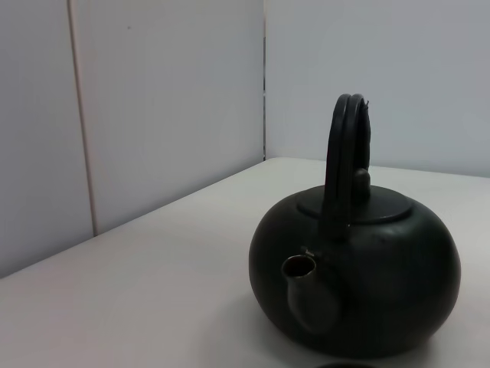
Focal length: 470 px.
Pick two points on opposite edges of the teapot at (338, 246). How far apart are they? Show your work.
Real size: about 11.4 cm
Opposite edges: (257, 299), (413, 199)
Size in pixels = sqrt((413 - 257)^2 + (299 - 199)^2) = 185 px
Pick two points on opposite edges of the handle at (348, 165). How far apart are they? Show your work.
Real size: about 8.7 cm
Opposite edges: (341, 239), (355, 94)
Size in pixels = sqrt((355 - 341)^2 + (239 - 94)^2) = 146 px
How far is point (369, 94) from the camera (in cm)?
71.3
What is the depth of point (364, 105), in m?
0.283
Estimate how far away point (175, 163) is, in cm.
59.2
